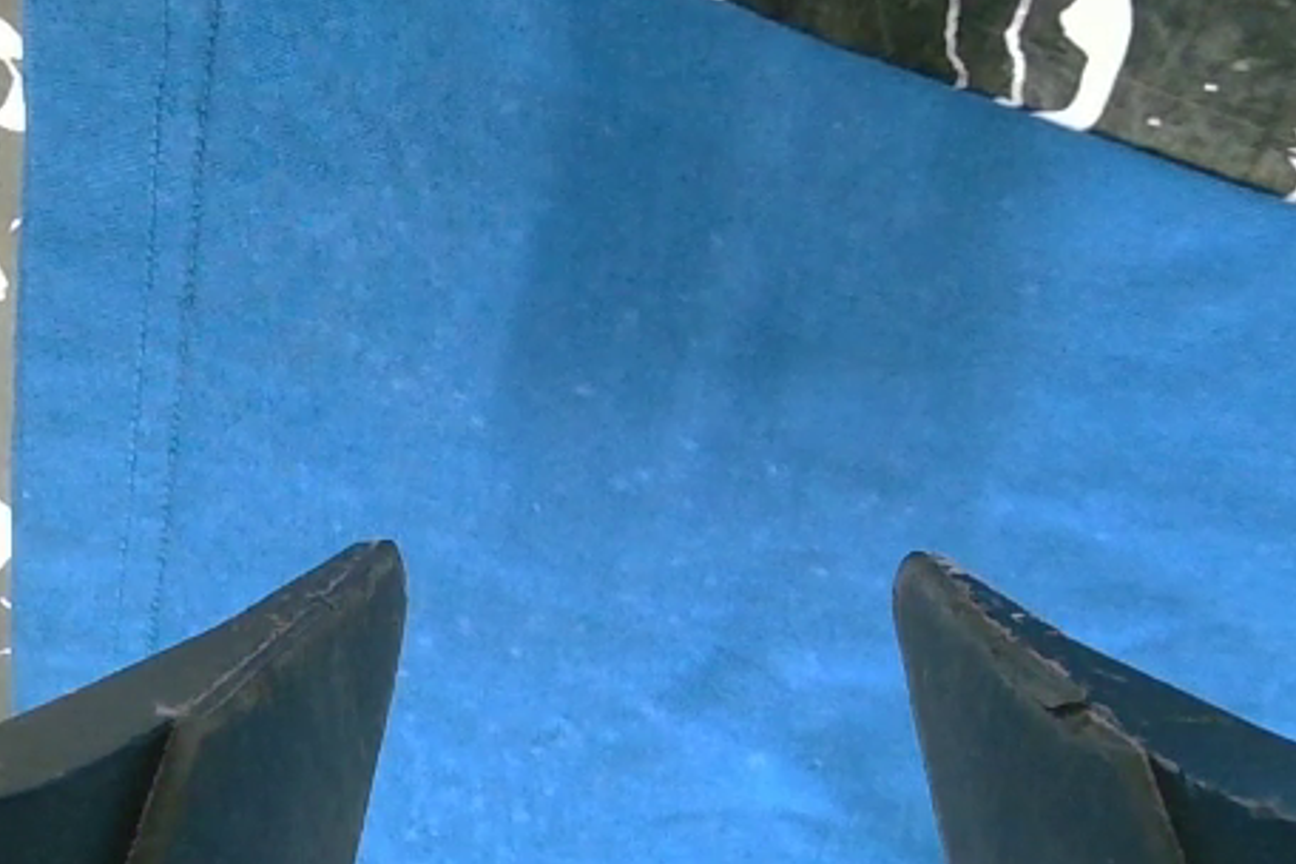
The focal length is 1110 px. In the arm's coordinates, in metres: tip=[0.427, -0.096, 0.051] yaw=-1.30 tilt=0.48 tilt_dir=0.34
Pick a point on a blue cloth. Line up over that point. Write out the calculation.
Blue cloth: pixel (447, 234)
Going straight down, the gripper lands at: (660, 474)
Error right in the picture ≈ -0.034 m
Error up in the picture ≈ 0.039 m
Picture right, in the arm's axes = (cos(yaw), sin(yaw)) = (cos(-1.30), sin(-1.30)) = (0.267, -0.964)
Picture up, in the arm's axes = (-sin(yaw), cos(yaw)) = (0.964, 0.267)
Move = error right × picture right + error up × picture up = -0.034 × (0.267, -0.964) + 0.039 × (0.964, 0.267) = (0.029, 0.043) m
Target = tip + move = (0.427, -0.096) + (0.029, 0.043) = (0.456, -0.053) m
Length of the move = √(0.029² + 0.043²) = 0.052 m
Lined up before moving (within 0.02 m)? 0.052 ≥ 0.02, so no
